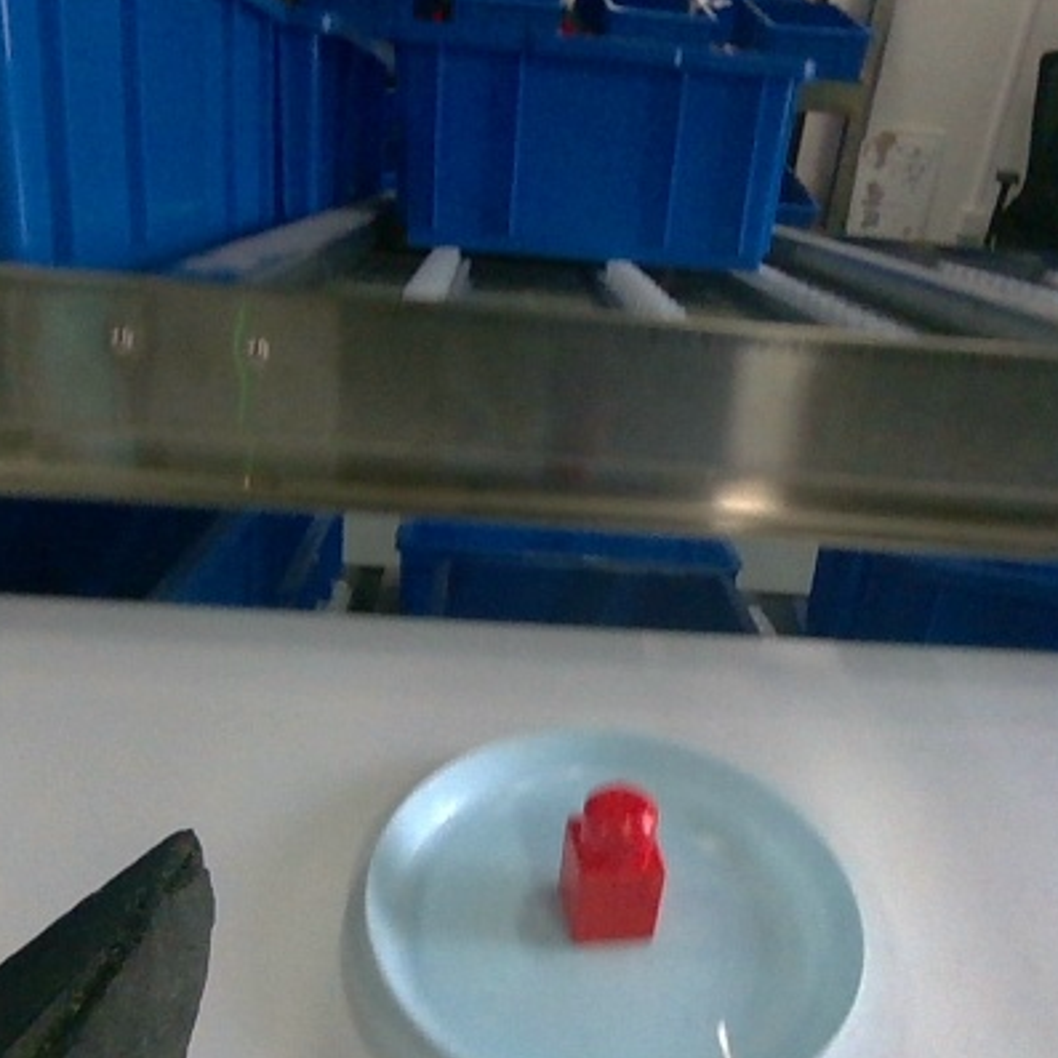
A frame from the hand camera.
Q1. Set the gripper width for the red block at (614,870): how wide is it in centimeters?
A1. Close to 3.6 cm.

